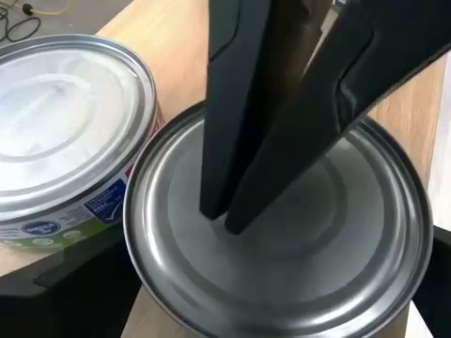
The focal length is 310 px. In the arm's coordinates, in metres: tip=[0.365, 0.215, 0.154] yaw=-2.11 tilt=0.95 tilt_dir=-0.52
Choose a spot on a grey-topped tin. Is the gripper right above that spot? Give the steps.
Grey-topped tin: at (317, 253)
Going straight down, the gripper lands at: (271, 225)
Gap right in the picture ≈ 0.009 m
Gap up in the picture ≈ -0.021 m
Picture right, in the arm's axes = (cos(yaw), sin(yaw)) = (cos(-2.11), sin(-2.11)) = (-0.513, -0.858)
Picture up, in the arm's axes = (-sin(yaw), cos(yaw)) = (0.858, -0.513)
Move = gap right × picture right + gap up × picture up = 0.009 × (-0.513, -0.858) + (-0.021) × (0.858, -0.513) = (-0.023, 0.003) m
New position = tip + move = (0.365, 0.215) + (-0.023, 0.003) = (0.342, 0.218) m
Length of the move = √((-0.023)² + 0.003²) = 0.023 m
Lined up (within 0.02 m)? 0.023 ≥ 0.02, so no
